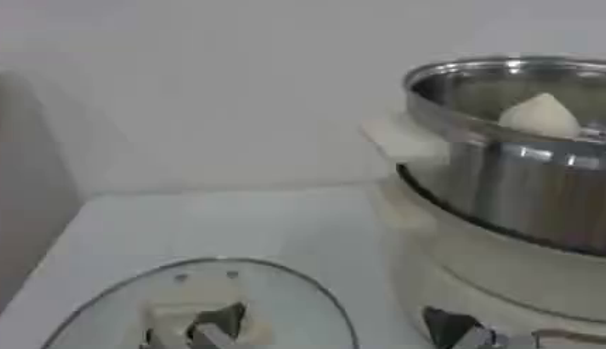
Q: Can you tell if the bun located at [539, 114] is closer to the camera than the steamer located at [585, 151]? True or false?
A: false
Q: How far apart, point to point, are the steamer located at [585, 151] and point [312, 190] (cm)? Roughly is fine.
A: 48
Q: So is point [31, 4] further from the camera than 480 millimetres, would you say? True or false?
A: true
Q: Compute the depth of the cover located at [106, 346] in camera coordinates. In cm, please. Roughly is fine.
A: 42
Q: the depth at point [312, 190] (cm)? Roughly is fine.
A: 71
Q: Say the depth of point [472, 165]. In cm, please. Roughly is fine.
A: 31
